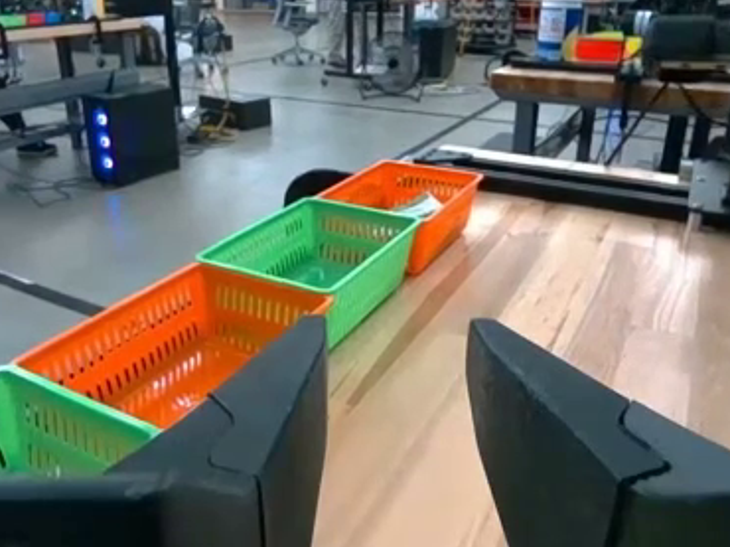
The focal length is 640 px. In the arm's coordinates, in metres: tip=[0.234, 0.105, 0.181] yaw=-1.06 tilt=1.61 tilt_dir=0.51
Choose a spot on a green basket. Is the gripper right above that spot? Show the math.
Green basket: at (10, 427)
Going straight down, the gripper lands: below the image
Error right in the image: about -0.180 m
Error up in the image: about 0.179 m
Image right, in the arm's axes = (cos(yaw), sin(yaw)) = (cos(-1.06), sin(-1.06)) = (0.489, -0.872)
Image up, in the arm's axes = (-sin(yaw), cos(yaw)) = (0.872, 0.489)
Move = error right * image right + error up * image up = -0.180 * (0.489, -0.872) + 0.179 * (0.872, 0.489) = (0.068, 0.244) m
Goal = tip + move = (0.234, 0.105) + (0.068, 0.244) = (0.302, 0.349) m
Distance to move = sqrt(0.068^2 + 0.244^2) = 0.253 m
Lined up (within 0.02 m)? 0.253 >= 0.02, so no
